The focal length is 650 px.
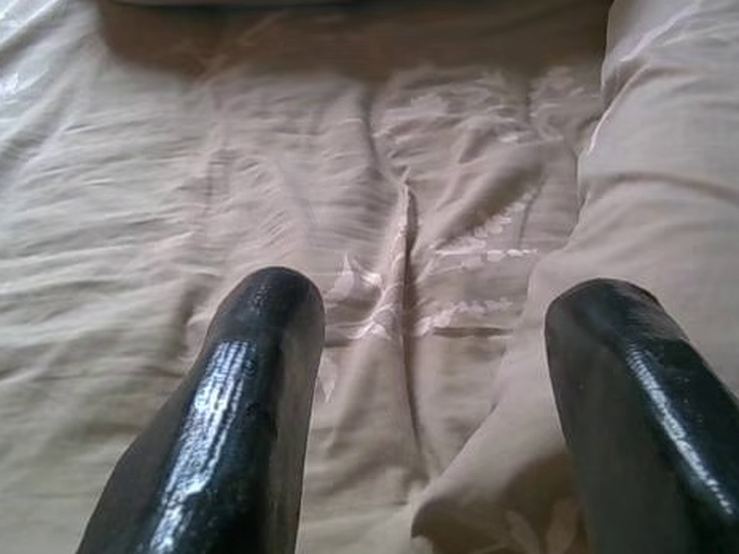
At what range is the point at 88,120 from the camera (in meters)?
0.567

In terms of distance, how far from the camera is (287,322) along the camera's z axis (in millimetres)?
83

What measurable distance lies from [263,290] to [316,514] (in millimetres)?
250

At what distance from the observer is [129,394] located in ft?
1.201

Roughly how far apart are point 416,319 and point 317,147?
196 millimetres

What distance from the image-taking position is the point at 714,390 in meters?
0.069

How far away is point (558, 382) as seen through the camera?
4.07 inches

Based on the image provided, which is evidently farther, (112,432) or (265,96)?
(265,96)

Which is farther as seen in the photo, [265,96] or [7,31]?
[7,31]

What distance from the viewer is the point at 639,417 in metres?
0.070

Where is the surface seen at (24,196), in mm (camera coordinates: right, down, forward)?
(-267, -62, 500)

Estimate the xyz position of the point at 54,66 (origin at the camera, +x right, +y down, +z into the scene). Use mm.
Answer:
(-309, -207, 633)

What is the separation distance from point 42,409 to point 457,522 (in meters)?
0.242

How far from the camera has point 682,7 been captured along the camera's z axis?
0.437m

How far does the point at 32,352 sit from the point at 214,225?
5.61 inches

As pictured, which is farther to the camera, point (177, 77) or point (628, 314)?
point (177, 77)

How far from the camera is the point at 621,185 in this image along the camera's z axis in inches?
12.78

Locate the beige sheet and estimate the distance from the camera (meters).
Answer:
(195, 180), 0.499 meters
